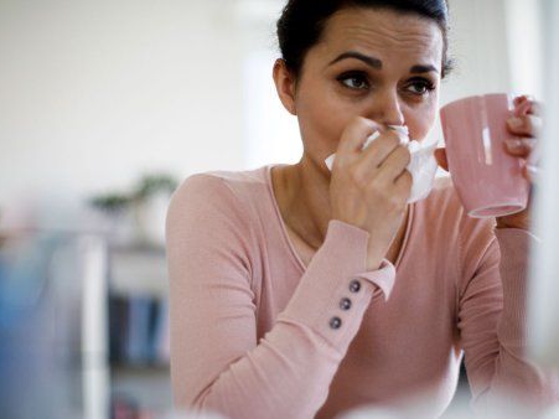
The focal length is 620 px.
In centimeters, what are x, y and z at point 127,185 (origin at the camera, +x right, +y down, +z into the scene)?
(-85, -14, 352)

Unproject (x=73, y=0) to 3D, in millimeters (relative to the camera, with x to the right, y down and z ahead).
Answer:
(-1157, -1176, 3546)

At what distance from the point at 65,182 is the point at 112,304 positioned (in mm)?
745

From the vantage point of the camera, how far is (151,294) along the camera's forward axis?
322 centimetres

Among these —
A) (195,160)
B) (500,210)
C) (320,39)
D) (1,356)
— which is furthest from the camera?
(195,160)

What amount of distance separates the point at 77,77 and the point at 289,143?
128 cm

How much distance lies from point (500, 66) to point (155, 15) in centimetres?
209

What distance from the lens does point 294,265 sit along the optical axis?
0.97 m

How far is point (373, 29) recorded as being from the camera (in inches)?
35.2

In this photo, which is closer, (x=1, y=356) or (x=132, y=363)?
(x=1, y=356)

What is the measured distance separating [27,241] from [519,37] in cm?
242

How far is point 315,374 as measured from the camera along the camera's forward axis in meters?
0.70

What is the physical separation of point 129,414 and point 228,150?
1.71 metres

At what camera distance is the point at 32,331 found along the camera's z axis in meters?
2.50

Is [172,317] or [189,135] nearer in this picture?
[172,317]

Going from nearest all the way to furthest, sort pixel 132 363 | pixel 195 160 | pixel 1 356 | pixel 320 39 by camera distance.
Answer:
pixel 320 39 < pixel 1 356 < pixel 132 363 < pixel 195 160

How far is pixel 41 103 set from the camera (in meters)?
3.35

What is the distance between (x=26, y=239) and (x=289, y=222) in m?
2.24

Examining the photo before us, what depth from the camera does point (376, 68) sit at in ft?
2.88

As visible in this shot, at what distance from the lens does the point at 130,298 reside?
3070 millimetres

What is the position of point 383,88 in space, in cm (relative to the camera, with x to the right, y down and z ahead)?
(15, -17, 89)

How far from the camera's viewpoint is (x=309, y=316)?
0.71m

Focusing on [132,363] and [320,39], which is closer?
[320,39]
